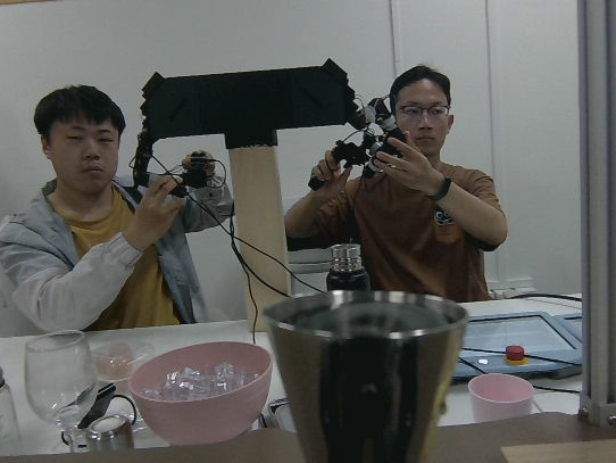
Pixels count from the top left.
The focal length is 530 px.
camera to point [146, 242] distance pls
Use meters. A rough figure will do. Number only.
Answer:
1.2
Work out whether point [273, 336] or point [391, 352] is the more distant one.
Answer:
point [273, 336]
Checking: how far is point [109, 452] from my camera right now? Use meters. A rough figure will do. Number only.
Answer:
0.5
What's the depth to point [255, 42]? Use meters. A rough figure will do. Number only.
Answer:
2.3
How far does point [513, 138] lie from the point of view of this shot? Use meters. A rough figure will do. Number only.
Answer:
2.4
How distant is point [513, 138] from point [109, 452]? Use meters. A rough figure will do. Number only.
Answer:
2.3
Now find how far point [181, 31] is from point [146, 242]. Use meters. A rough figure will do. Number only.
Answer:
1.4
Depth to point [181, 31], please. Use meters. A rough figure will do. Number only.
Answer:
2.3
